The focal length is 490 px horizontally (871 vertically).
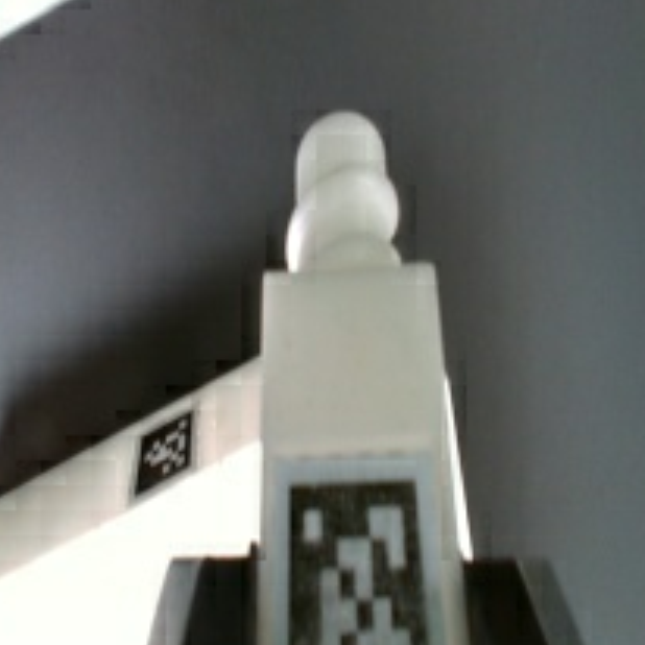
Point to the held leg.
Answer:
[358, 361]

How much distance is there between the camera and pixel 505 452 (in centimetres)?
23.2

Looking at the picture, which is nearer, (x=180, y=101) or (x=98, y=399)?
(x=180, y=101)

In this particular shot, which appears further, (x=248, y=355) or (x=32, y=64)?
(x=248, y=355)

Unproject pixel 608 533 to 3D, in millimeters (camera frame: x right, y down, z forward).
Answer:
(151, 63, 261)

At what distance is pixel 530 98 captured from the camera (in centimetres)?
18.5

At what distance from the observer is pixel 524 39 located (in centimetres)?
17.8

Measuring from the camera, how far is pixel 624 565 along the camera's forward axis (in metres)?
0.271

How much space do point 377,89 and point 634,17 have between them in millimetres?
98

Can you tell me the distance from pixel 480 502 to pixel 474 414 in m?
0.031

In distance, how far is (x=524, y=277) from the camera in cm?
20.7

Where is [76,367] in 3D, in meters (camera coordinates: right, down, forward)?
(-0.090, 0.009, 0.182)

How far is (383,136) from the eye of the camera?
0.179 m

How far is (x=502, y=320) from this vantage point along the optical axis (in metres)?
0.211

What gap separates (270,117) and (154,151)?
0.039 meters

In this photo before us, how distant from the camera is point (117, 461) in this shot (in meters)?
0.184

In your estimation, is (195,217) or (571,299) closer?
(195,217)

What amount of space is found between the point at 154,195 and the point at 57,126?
0.031 meters
